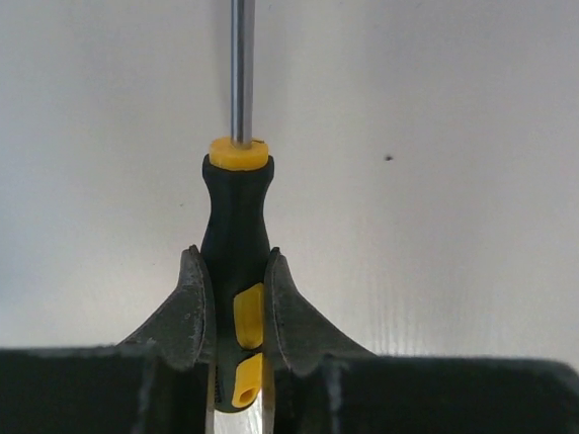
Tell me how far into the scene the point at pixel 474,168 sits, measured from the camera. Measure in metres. approximately 0.205 m
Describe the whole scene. A screwdriver with a black and yellow handle is between the two dark fingers of a gripper, with its metal shaft pointing toward the top of the photo. Behind it is a plain, pale greyish surface with a few small dark specks. Nothing else is lying on the visible part of the surface.
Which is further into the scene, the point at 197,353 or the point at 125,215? the point at 125,215
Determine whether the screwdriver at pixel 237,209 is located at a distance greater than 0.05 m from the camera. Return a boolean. true
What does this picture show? A gripper's dark fingers are on either side of a black and yellow screwdriver handle, in front of a pale, mostly bare surface.
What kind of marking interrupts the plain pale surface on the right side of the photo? A small dark spot
